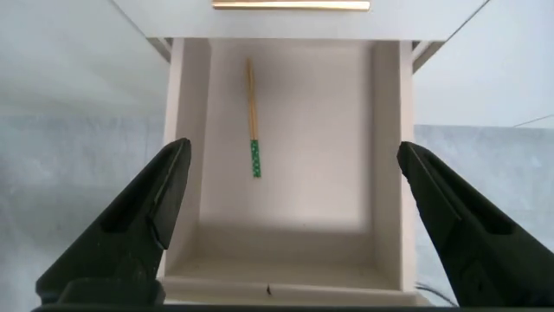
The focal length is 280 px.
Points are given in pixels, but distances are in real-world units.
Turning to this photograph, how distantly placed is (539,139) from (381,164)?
73.1cm

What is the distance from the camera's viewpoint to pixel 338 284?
15.54 inches

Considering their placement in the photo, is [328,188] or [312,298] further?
[328,188]

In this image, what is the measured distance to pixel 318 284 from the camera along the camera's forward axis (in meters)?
0.392

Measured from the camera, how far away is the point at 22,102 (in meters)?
0.695

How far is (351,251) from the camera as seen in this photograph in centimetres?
51.0

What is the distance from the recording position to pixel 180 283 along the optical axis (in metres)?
0.384

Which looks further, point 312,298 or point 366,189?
point 366,189

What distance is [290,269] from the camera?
0.468 metres

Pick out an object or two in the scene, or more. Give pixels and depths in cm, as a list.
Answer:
- chopsticks [252, 117]: 54.1 cm
- drawer floor [294, 208]: 52.5 cm

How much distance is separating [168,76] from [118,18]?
0.586 feet

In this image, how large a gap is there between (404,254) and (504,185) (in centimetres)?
68.3

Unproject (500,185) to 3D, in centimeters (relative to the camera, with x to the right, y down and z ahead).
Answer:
(67.9, 9.2, 84.2)

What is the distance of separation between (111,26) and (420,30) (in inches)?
14.40

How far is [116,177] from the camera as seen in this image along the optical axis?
91.7 centimetres

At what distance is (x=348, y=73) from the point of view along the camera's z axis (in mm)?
532

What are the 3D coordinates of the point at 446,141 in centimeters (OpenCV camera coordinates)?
(52.3, -4.1, 86.0)

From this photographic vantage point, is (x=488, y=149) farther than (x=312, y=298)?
Yes
